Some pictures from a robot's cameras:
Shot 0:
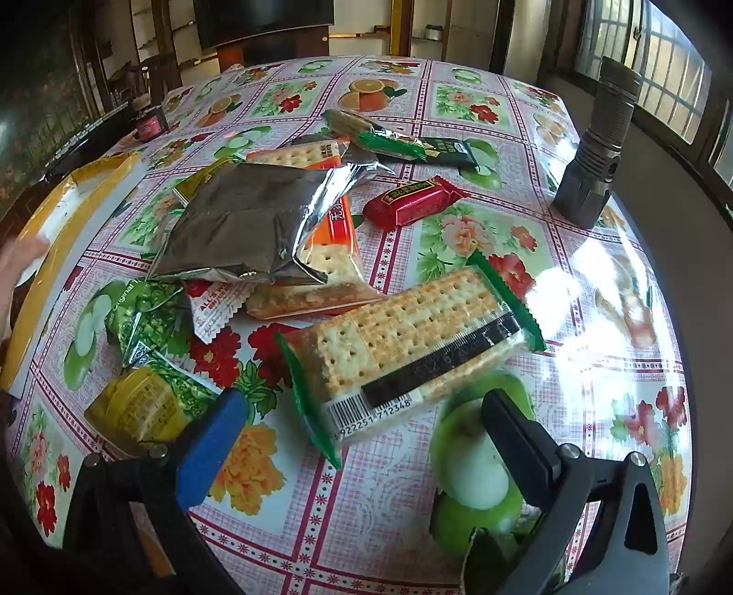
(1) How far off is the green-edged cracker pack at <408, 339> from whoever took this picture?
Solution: Roughly 4.1 in
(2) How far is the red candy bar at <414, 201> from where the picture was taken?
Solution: Roughly 6.0 in
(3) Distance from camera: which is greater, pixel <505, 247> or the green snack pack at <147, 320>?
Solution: Pixel <505, 247>
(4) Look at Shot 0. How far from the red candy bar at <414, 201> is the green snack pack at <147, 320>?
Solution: Roughly 6.6 in
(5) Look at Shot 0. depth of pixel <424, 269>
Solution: Roughly 5.7 in
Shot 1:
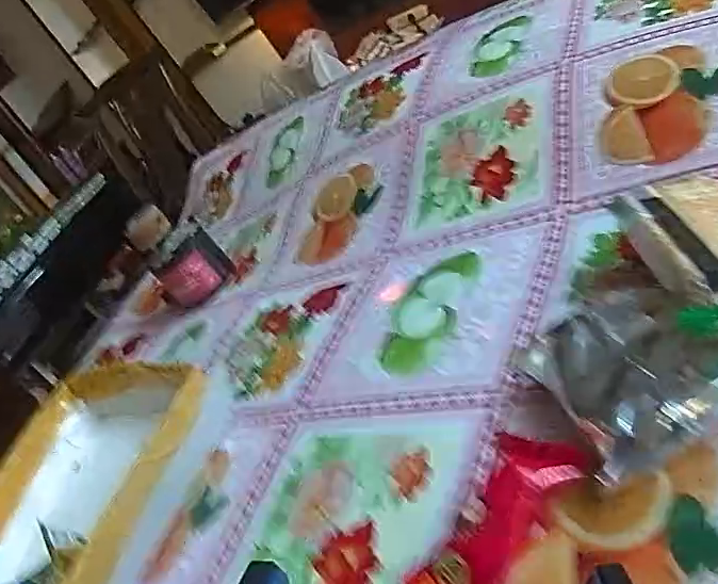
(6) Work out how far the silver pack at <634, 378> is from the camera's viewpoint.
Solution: Roughly 7.8 in
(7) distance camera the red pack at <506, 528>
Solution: Roughly 7.7 in
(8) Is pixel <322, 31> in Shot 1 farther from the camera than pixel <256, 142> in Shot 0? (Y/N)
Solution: Y
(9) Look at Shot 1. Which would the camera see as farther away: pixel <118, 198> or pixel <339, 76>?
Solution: Pixel <339, 76>
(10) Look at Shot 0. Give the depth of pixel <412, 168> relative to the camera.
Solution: Roughly 7.6 in
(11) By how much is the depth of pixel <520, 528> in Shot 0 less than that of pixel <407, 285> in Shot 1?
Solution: 11.5 in
